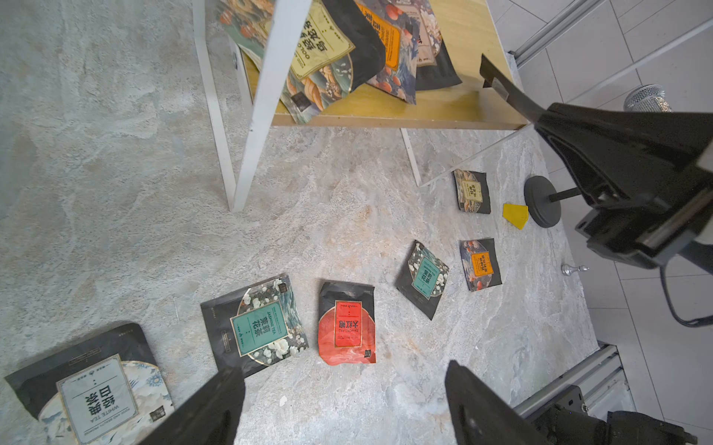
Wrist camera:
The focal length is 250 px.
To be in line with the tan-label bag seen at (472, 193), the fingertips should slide 9 inches right.
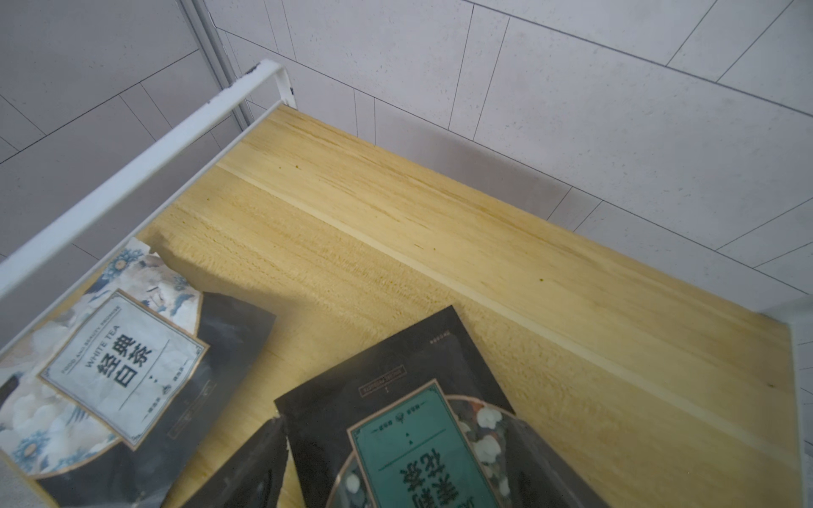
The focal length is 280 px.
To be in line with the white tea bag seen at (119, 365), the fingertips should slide 4 inches left.
